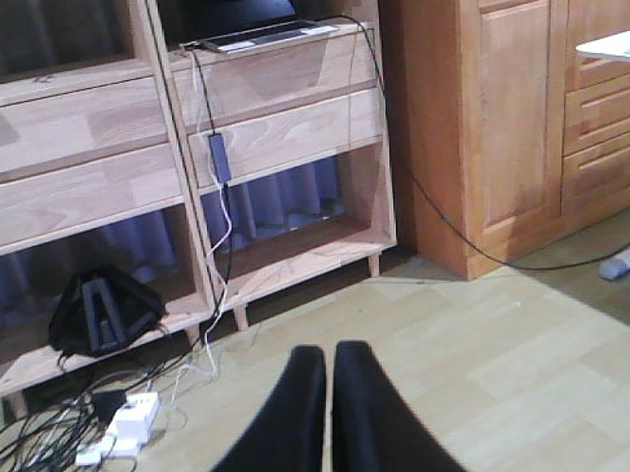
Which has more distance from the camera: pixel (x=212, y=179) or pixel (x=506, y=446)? pixel (x=212, y=179)
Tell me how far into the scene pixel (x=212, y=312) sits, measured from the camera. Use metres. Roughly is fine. 1.7
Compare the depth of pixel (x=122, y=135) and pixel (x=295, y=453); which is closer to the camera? pixel (x=295, y=453)
